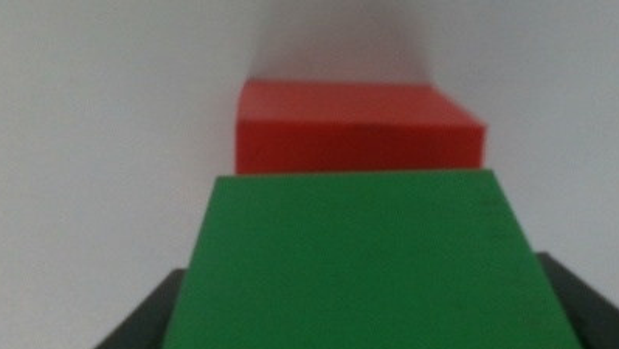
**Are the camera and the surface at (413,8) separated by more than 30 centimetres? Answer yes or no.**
no

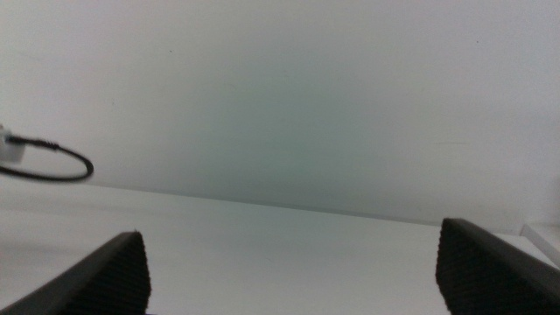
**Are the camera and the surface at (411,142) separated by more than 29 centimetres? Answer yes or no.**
yes

